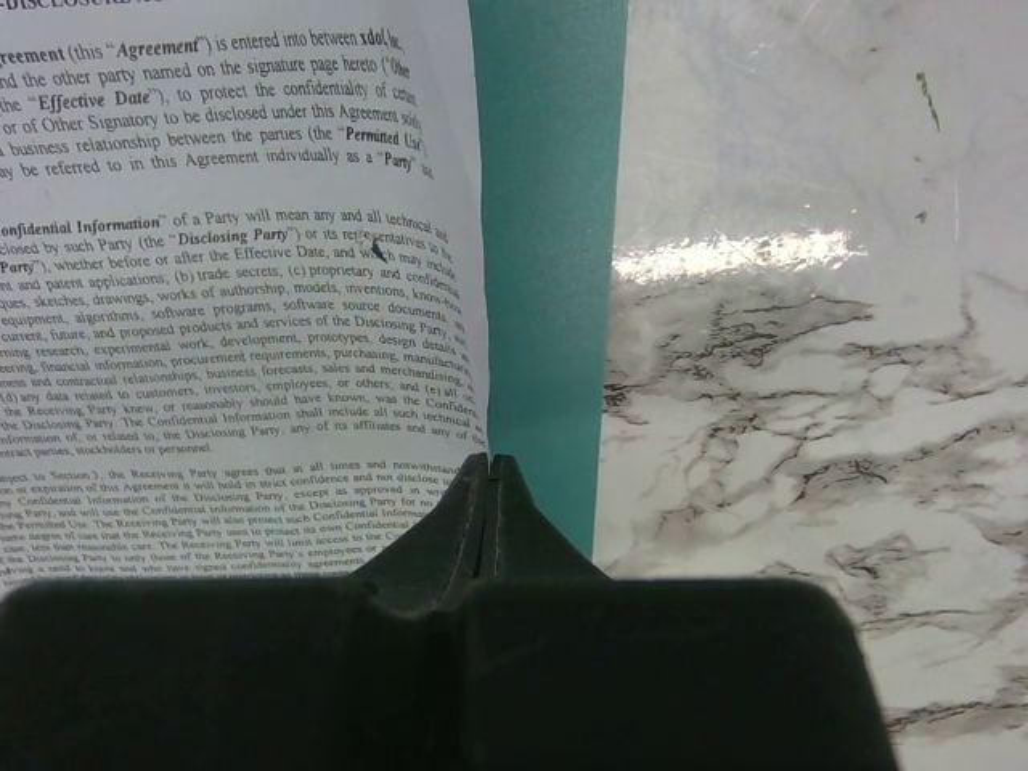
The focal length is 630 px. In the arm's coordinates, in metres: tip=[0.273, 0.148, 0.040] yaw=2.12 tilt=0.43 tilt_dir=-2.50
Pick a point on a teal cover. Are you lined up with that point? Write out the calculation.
Teal cover: at (548, 55)
Where the gripper would land: (499, 419)
Offset right in the image ~ 0.012 m
Offset up in the image ~ 0.088 m
Image right, in the arm's axes = (cos(yaw), sin(yaw)) = (cos(2.12), sin(2.12)) = (-0.522, 0.853)
Image up, in the arm's axes = (-sin(yaw), cos(yaw)) = (-0.853, -0.522)
Move = offset right * image right + offset up * image up = 0.012 * (-0.522, 0.853) + 0.088 * (-0.853, -0.522) = (-0.081, -0.036) m
Goal = tip + move = (0.273, 0.148) + (-0.081, -0.036) = (0.192, 0.112) m
Length of the move = sqrt((-0.081)**2 + (-0.036)**2) = 0.089 m
Lined up (within 0.02 m)? 0.089 >= 0.02, so no
